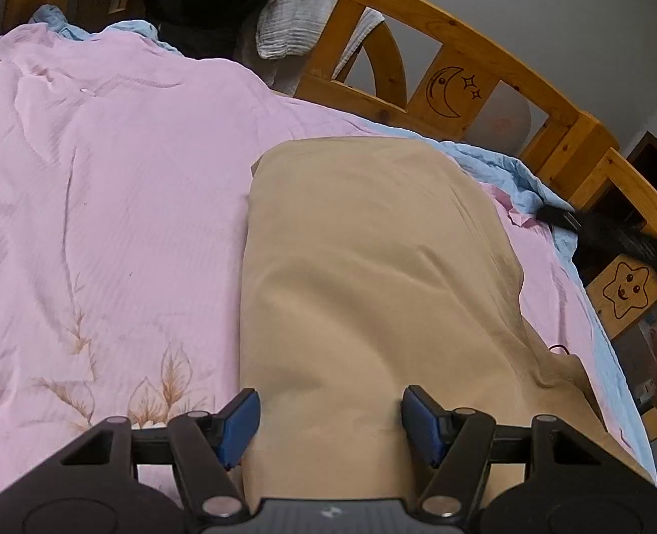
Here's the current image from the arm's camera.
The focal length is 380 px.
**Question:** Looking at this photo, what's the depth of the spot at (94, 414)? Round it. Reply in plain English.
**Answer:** Close to 6 inches.

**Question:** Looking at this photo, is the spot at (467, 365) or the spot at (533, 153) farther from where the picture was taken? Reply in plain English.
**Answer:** That would be the spot at (533, 153).

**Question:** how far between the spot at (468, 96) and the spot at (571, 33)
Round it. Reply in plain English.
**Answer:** About 87 inches apart.

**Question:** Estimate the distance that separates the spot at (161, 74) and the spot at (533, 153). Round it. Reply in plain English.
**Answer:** Best guess: 27 inches.

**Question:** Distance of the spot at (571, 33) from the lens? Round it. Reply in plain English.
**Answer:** Somewhere near 69 inches.

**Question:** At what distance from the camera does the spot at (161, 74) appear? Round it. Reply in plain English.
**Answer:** 16 inches, roughly.

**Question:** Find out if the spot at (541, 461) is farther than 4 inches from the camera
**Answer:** no

